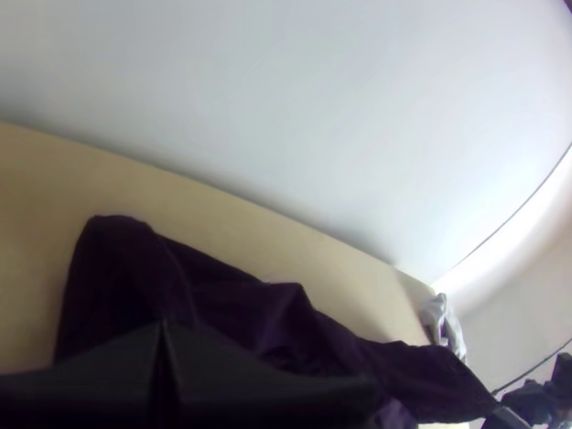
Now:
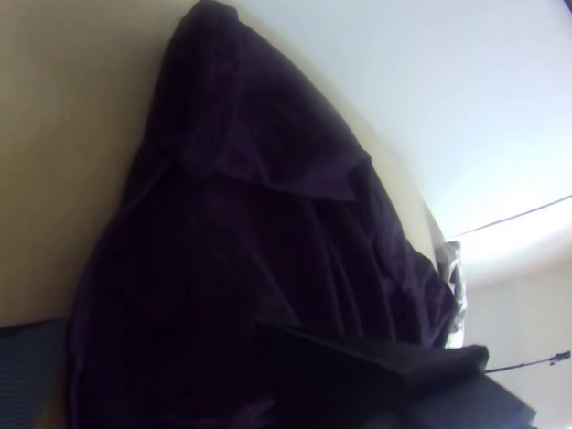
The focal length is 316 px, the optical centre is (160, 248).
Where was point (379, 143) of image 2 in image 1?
[331, 244]
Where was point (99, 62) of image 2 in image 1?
[6, 319]
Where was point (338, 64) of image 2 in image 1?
[275, 174]
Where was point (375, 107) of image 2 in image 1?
[325, 199]
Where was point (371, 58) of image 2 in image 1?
[307, 156]
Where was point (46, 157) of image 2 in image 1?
out of view
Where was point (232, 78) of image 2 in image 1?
[106, 331]
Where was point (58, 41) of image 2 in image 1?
out of view
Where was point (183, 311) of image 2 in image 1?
out of view
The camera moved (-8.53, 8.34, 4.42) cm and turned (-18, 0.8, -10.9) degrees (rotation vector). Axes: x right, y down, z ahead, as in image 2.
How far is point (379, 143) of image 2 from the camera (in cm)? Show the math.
Same point in image 1: (331, 244)
Lens distortion: too large to triangulate
Estimated depth ≈ 44.1 cm
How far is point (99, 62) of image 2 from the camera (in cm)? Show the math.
Same point in image 1: (6, 319)
Lens distortion: too large to triangulate
Estimated depth ≈ 17.9 cm
